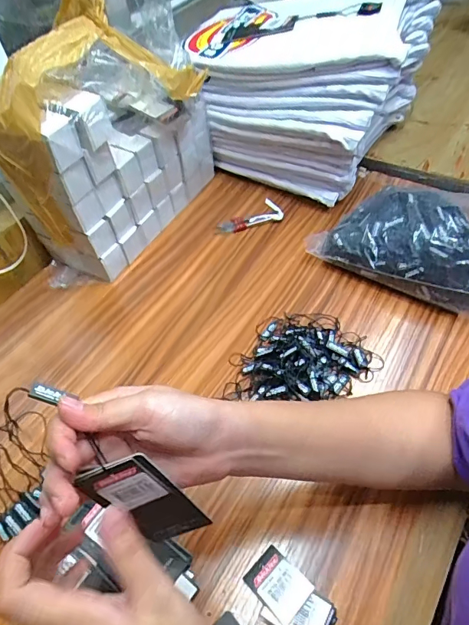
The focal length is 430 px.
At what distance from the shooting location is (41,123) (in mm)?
441

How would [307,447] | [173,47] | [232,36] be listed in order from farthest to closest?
[232,36]
[173,47]
[307,447]

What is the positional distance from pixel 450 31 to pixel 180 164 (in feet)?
2.486

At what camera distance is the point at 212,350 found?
0.522 m

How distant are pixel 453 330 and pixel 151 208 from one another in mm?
438

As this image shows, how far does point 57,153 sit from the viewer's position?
0.459 m

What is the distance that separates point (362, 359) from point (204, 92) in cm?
44.1

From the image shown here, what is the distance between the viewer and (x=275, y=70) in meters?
0.560

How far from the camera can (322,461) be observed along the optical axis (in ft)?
1.009

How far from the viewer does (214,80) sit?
0.606 m

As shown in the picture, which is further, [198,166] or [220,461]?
[198,166]

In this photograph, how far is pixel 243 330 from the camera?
1.773ft

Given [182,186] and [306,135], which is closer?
[306,135]

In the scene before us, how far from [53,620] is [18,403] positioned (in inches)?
13.47

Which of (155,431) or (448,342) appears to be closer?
(155,431)

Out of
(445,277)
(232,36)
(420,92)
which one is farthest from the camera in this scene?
(420,92)

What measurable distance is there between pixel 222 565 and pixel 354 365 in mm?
248

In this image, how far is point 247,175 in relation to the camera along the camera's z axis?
0.704 meters

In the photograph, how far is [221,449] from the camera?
0.884ft

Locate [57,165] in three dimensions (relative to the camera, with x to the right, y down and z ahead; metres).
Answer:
(-0.189, -0.157, 0.468)

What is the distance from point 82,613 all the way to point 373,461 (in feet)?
0.713

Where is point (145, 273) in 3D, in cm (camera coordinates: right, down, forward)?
(-12.7, -5.5, 61.5)

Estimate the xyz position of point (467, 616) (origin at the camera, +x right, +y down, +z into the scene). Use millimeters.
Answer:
(139, 181, 245)
